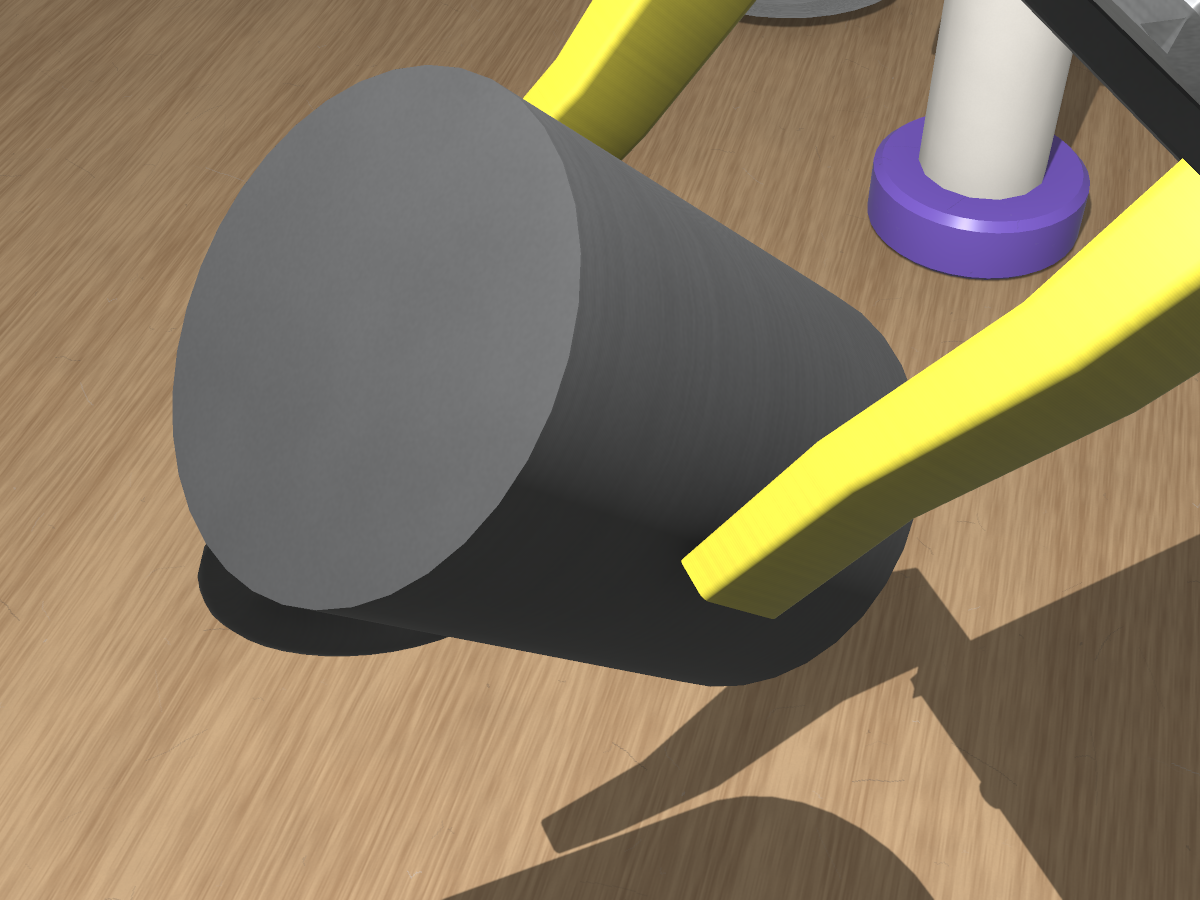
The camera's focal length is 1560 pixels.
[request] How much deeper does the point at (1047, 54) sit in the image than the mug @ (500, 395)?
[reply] The depth offset of the point at (1047, 54) relative to the mug @ (500, 395) is 0.519 m.
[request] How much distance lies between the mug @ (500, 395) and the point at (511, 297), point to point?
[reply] The actual distance between the mug @ (500, 395) and the point at (511, 297) is close to 0.013 m.
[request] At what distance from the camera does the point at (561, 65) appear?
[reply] The scene depth at the point at (561, 65) is 0.252 m.
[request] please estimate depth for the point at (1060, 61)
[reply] Along the camera's viewing axis, the point at (1060, 61) is 0.719 m out.
